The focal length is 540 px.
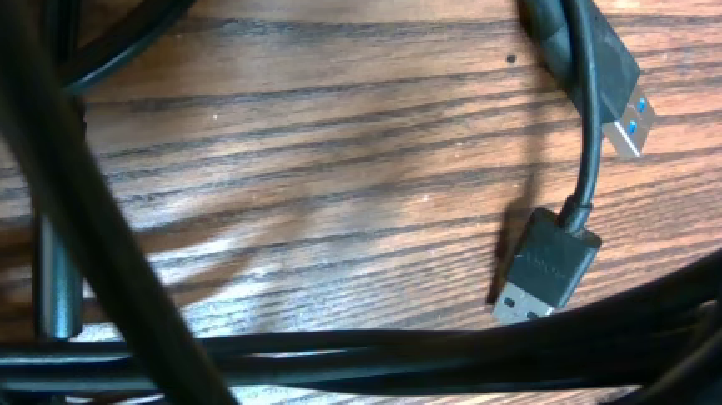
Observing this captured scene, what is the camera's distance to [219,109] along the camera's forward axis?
9.2 centimetres

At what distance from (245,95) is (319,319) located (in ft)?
0.167

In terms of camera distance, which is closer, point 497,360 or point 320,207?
point 497,360

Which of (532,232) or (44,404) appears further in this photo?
(532,232)

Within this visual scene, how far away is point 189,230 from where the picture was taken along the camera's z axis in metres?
0.098

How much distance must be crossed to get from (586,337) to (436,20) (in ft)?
0.200

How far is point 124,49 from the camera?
8.2 cm

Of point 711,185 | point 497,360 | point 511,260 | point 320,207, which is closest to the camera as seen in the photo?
point 497,360

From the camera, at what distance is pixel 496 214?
12.4cm

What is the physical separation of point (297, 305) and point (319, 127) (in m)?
0.038

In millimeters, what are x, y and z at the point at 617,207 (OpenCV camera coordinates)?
(65, 1, 138)

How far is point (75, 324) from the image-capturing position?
9.1 centimetres

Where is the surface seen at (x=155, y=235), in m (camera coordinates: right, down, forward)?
(-0.037, 0.006, 0.096)

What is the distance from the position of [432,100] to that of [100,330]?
7.6 cm

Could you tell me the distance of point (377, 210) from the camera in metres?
0.112

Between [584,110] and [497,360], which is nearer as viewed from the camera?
[497,360]

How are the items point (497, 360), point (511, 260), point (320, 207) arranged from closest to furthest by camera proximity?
1. point (497, 360)
2. point (320, 207)
3. point (511, 260)

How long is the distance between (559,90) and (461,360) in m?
0.067

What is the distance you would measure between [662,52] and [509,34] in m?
0.042

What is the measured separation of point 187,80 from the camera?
3.49 inches

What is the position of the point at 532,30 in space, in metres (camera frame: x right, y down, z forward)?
(0.034, -0.034, 0.109)

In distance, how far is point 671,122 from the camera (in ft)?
0.440

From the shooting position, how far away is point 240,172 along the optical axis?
98 millimetres
